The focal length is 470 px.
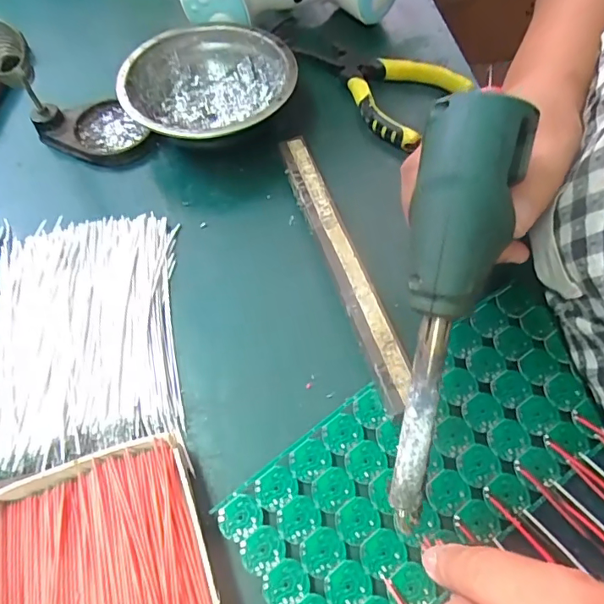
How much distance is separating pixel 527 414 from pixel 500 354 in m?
0.04

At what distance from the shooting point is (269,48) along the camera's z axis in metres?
0.36

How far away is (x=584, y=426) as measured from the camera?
9.59 inches

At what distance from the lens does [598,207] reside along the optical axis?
20.3 centimetres

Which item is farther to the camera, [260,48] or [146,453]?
[260,48]

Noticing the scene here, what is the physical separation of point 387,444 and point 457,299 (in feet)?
0.32

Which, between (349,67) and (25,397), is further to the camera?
(349,67)

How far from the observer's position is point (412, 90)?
386 mm

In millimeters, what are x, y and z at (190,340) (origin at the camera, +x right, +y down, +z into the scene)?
(-68, 24, 287)

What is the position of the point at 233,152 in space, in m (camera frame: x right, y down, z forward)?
(-0.050, -0.109, 0.349)

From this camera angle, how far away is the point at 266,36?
361 millimetres

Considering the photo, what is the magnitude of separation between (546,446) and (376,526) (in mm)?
98

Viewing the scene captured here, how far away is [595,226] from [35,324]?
0.30m

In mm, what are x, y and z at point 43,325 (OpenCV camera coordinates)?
(-154, 14, 281)

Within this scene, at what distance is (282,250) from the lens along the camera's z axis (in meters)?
0.32

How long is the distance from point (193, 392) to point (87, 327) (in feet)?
0.24

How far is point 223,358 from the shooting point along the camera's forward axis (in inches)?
10.99

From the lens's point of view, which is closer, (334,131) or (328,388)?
(328,388)

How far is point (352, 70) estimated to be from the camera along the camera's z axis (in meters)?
0.38

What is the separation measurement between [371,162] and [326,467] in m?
0.23

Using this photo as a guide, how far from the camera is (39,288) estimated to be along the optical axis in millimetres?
294

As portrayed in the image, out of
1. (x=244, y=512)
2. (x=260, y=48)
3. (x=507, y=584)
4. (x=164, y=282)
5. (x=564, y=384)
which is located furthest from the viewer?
(x=260, y=48)

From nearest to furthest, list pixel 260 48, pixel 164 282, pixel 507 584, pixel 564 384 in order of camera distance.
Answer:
pixel 507 584, pixel 564 384, pixel 164 282, pixel 260 48
